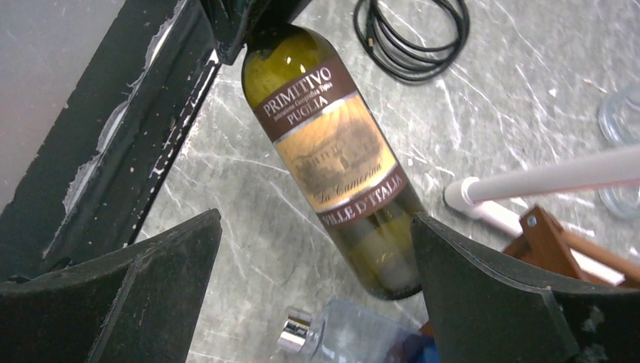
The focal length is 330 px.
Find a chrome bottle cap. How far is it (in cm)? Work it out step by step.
Position in the image: (294, 333)
Edges: (283, 327), (306, 334)
Size in pixels = √((306 - 283)² + (334 - 327)²) = 24 px
Real size ≈ 2.1 cm
Distance from the camera = focal length × real size / size in pixels = 330 × 2.1 / 24 = 28.9 cm
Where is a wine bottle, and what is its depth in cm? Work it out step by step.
Position in the image: (312, 113)
Edges: (264, 29), (416, 292)
Size in pixels = √((416 - 264)² + (292 - 29)²) = 304 px
Real size ≈ 20.7 cm
Distance from the camera = focal length × real size / size in pixels = 330 × 20.7 / 304 = 22.5 cm
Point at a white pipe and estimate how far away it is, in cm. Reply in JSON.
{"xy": [607, 169], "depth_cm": 21.7}
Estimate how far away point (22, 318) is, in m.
0.054
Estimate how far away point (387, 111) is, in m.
0.415
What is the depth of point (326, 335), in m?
0.274
